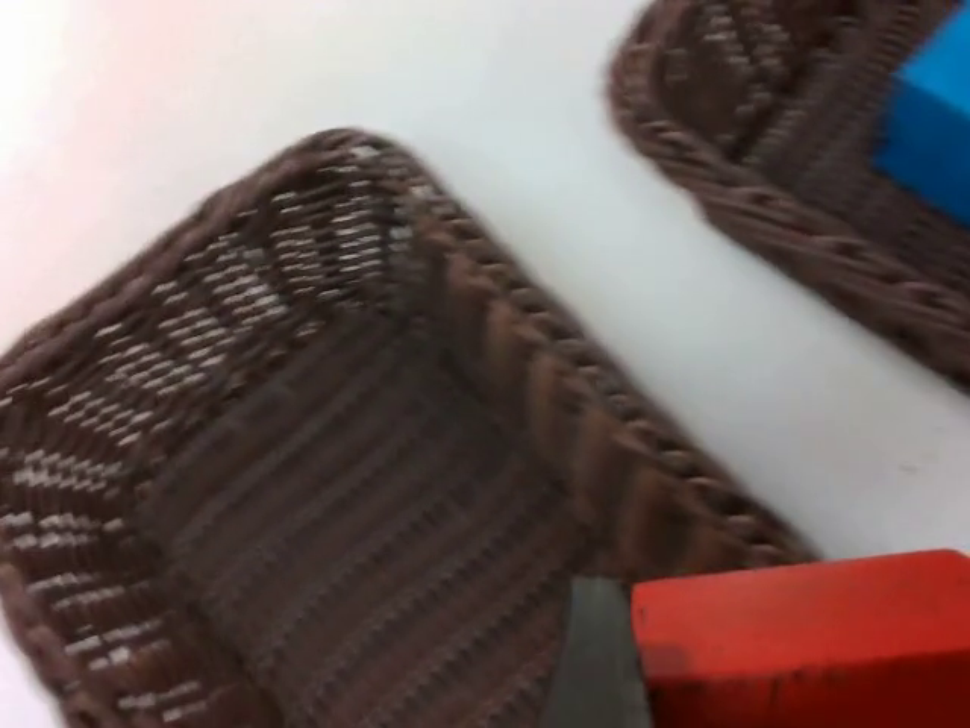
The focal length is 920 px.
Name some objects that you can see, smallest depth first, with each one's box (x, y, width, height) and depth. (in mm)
blue block: [876, 6, 94, 220]; 310 mm
brown wicker basket: [0, 130, 811, 598]; 333 mm
brown wicker basket: [611, 0, 359, 390]; 354 mm

